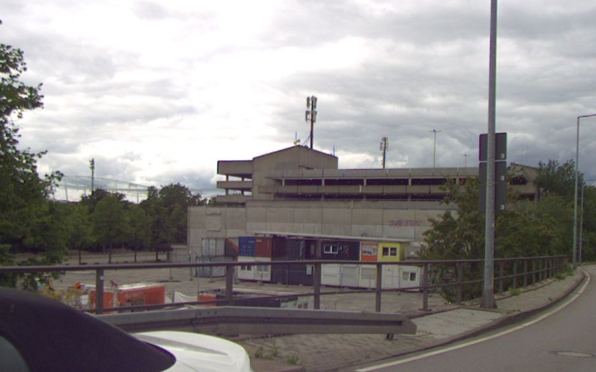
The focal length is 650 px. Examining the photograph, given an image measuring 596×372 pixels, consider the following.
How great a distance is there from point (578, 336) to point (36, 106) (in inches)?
574

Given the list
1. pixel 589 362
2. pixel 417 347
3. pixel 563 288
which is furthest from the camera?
pixel 563 288

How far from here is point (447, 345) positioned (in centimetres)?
1012

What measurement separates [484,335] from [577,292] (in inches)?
521

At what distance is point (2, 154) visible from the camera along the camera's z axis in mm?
19027

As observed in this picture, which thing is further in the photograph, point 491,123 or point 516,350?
point 491,123

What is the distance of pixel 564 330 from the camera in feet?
40.4

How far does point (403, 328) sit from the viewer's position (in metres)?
10.0

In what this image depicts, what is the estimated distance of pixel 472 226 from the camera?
1286 inches

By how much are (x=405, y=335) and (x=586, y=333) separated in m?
3.78

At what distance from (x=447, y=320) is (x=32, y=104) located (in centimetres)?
1252

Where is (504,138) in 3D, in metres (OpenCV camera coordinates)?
(4.55, -0.99, 15.04)

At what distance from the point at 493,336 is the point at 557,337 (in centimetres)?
105

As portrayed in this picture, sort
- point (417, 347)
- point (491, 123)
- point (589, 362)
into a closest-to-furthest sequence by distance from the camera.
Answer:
point (589, 362), point (417, 347), point (491, 123)

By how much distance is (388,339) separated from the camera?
9.78 m

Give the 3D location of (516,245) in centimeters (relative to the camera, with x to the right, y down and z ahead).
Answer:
(1056, 286, 3278)

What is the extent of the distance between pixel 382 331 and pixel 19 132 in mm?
12382

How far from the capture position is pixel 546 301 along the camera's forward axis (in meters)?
17.8

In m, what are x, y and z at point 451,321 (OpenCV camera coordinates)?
(2.89, 2.49, 12.48)

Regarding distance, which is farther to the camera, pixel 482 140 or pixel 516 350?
pixel 482 140

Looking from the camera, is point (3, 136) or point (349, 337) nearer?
point (349, 337)

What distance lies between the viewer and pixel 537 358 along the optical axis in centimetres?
900

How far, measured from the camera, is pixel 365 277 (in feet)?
262
